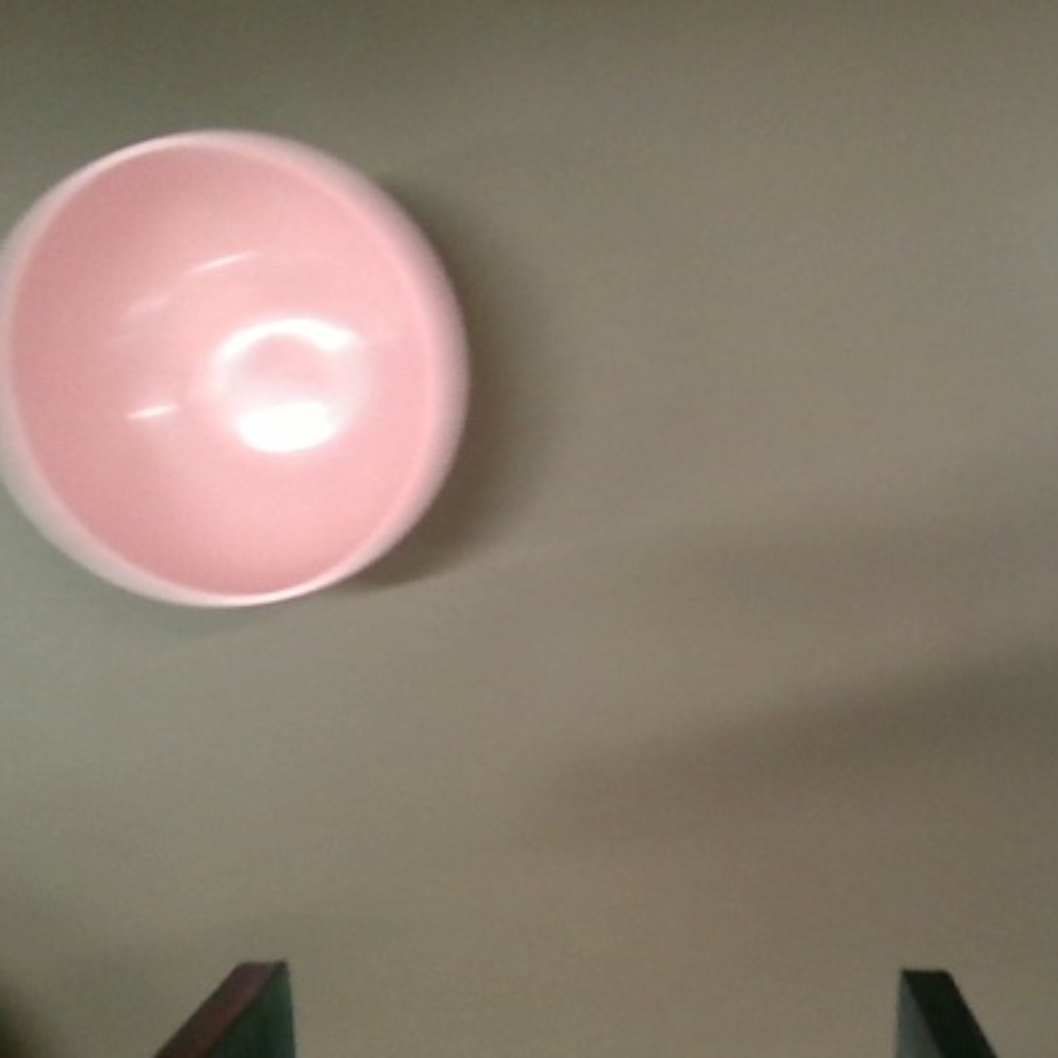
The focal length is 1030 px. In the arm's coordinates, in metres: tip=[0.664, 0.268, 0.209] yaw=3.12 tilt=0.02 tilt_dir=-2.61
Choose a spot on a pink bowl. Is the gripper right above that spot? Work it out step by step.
Pink bowl: at (219, 365)
Going straight down, the gripper lands at: (628, 723)
Gap right in the image ≈ -0.134 m
Gap up in the image ≈ 0.127 m
Image right, in the arm's axes = (cos(yaw), sin(yaw)) = (cos(3.12), sin(3.12)) = (-1.000, 0.022)
Image up, in the arm's axes = (-sin(yaw), cos(yaw)) = (-0.022, -1.000)
Move = gap right × image right + gap up × image up = -0.134 × (-1.000, 0.022) + 0.127 × (-0.022, -1.000) = (0.131, -0.130) m
New position = tip + move = (0.664, 0.268) + (0.131, -0.130) = (0.795, 0.138) m
Distance to move = √(0.131² + (-0.130)²) = 0.185 m
Lined up (within 0.02 m)? 0.185 ≥ 0.02, so no
